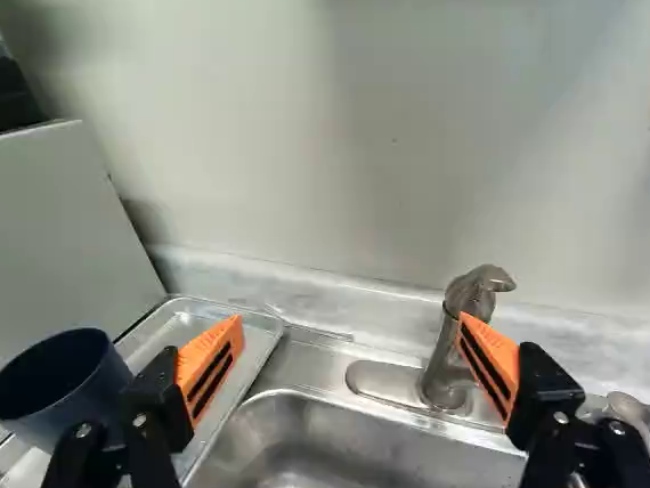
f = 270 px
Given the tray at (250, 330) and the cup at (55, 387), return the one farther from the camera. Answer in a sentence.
In this photo, of the tray at (250, 330) and the cup at (55, 387), the more distant one is the tray.

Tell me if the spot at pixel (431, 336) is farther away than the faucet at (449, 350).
yes

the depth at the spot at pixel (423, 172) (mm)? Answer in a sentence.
From the look of it, the spot at pixel (423, 172) is 316 mm from the camera.

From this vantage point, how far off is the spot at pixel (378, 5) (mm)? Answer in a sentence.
From the viewpoint of this photo, the spot at pixel (378, 5) is 258 mm away.

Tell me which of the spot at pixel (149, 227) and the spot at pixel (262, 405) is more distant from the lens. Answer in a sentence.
From the camera's viewpoint, the farther of the spot at pixel (149, 227) and the spot at pixel (262, 405) is the spot at pixel (149, 227).

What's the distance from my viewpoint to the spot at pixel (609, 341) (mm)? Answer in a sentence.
Relative to the camera, the spot at pixel (609, 341) sits at a depth of 307 mm.

